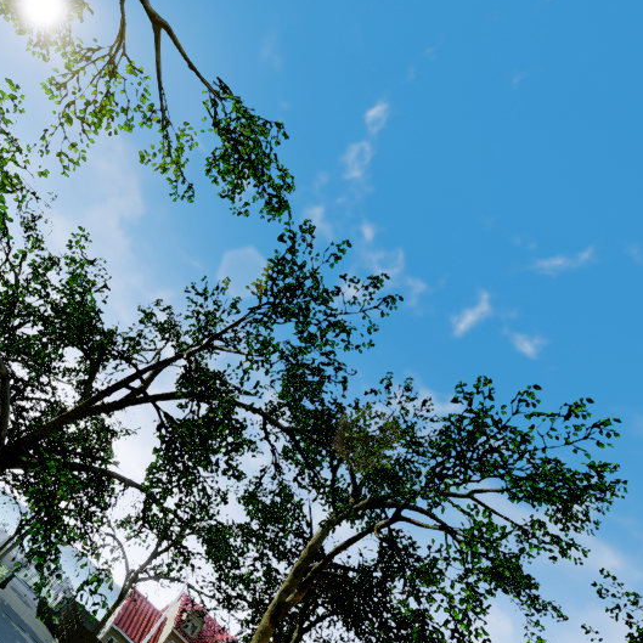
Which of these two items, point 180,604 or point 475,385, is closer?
point 475,385

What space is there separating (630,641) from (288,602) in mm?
17558

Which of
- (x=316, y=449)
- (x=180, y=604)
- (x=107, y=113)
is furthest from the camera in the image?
(x=180, y=604)

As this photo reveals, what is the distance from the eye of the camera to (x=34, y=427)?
473 inches

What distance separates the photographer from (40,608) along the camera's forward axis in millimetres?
38824

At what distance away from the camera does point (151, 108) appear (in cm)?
1697

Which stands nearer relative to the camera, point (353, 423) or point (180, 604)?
point (353, 423)

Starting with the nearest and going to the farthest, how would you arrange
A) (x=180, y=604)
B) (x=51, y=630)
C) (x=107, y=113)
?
(x=107, y=113) < (x=51, y=630) < (x=180, y=604)

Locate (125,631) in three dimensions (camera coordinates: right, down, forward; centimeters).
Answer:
(-1978, 3138, 3616)

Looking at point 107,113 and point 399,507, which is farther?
point 399,507

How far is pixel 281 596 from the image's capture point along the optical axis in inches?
869

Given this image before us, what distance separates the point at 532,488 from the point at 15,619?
37151 millimetres

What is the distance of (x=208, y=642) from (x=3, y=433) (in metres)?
45.6

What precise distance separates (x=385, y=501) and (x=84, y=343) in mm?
26136

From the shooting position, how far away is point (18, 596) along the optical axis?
3509 centimetres

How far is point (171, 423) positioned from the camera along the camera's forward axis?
7066mm

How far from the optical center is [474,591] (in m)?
17.7

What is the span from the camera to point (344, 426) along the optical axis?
2646 cm

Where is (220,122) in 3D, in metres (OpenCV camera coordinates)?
(-4.48, -8.65, 17.36)

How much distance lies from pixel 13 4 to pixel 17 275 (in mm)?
14849

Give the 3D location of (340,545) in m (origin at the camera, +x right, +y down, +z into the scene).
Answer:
(1.09, 13.21, 22.17)

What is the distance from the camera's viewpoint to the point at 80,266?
9.93 m

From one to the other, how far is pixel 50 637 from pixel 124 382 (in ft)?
124
